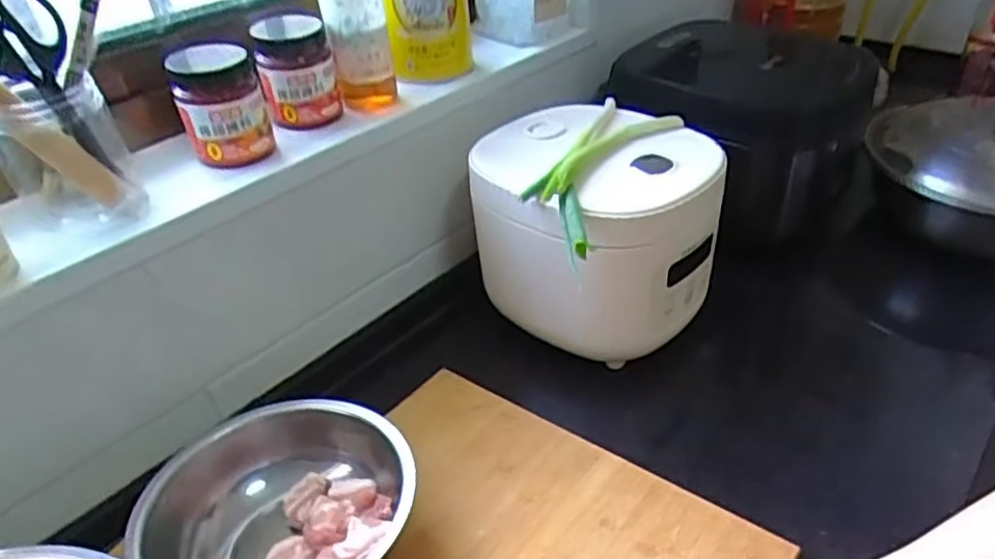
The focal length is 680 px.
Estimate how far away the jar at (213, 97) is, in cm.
59.5
